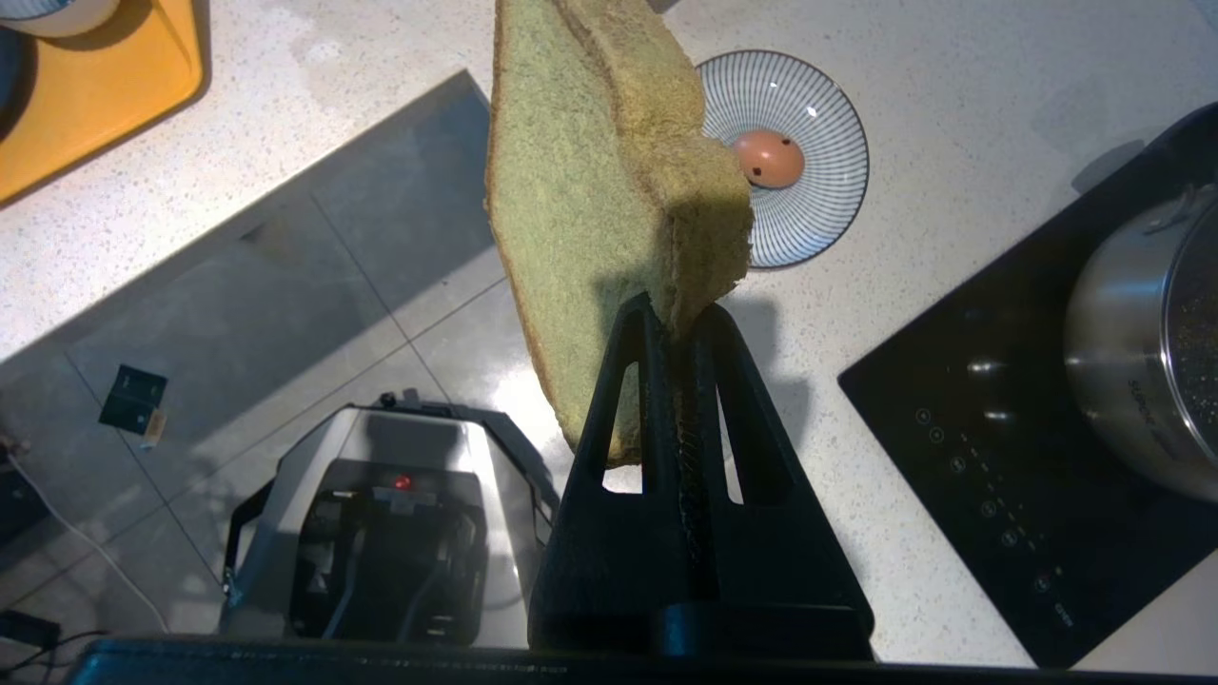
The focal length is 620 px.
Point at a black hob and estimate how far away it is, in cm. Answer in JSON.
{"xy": [1076, 538], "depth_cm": 51.9}
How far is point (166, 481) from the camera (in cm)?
127.3
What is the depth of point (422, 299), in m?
1.319
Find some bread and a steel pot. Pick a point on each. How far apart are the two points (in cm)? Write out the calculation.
Bread: at (573, 188), depth: about 15.3 cm
Steel pot: at (1144, 301), depth: about 43.2 cm
Difference across the image: about 38.6 cm
Depth difference = 43.2 - 15.3 = 27.9 cm
Total distance = sqrt(difference across the image^2 + depth difference^2) = sqrt(38.6^2 + 27.9^2) = 47.6 cm
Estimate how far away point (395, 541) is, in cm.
107.4
